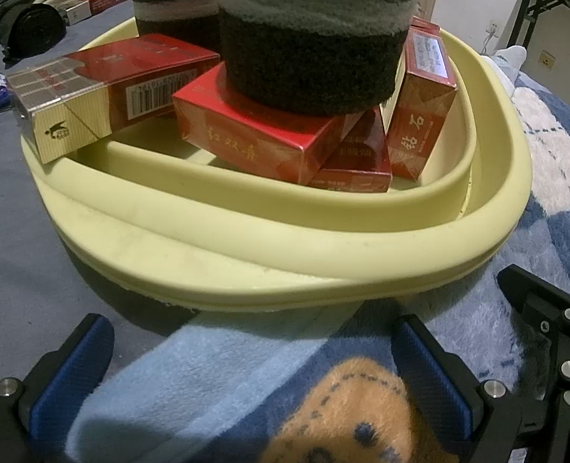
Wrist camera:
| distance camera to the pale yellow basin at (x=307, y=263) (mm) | 76 |
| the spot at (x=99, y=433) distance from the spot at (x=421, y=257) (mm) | 102 |
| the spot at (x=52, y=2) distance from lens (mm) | 249 |
